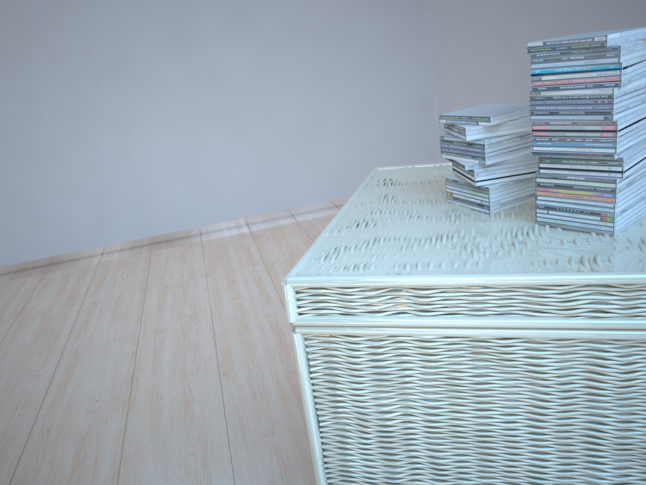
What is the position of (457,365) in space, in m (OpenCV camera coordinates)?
(0.20, 0.19, 0.84)

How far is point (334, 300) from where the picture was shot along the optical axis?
859 millimetres

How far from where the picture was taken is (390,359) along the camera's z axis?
87cm

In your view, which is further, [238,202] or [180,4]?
[238,202]

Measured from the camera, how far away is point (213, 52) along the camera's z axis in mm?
2702

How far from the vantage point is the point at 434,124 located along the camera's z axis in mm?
3084

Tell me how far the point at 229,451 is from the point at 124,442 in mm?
283

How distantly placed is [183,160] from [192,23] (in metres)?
0.65

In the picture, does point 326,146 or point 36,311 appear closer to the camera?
point 36,311

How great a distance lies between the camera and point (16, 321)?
85.9 inches

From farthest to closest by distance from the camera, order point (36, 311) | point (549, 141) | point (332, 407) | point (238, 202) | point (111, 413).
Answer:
point (238, 202), point (36, 311), point (111, 413), point (332, 407), point (549, 141)

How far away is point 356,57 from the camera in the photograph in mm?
2873

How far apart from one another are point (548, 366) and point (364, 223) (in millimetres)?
420

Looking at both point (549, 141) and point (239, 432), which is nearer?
point (549, 141)

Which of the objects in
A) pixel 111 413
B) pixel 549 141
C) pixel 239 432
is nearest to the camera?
pixel 549 141

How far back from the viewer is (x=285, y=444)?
50.3 inches

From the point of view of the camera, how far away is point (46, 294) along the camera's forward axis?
241 cm

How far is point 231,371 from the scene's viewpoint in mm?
1607

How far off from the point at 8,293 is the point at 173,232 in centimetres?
80

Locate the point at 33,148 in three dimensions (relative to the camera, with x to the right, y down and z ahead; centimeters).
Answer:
(-136, -44, 264)

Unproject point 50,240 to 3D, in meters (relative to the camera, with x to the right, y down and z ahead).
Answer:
(-1.35, -0.01, 2.77)

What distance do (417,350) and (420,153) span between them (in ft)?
7.86

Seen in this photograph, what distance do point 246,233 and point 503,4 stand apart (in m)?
1.56
